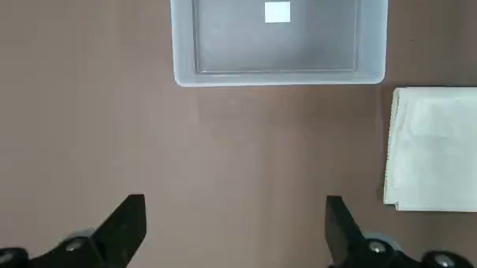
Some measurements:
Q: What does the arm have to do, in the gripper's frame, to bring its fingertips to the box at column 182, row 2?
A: 11.3 cm to the left, 16.6 cm up, 36.0 cm forward
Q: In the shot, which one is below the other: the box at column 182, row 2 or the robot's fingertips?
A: The robot's fingertips
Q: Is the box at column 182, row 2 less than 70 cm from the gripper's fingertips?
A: Yep
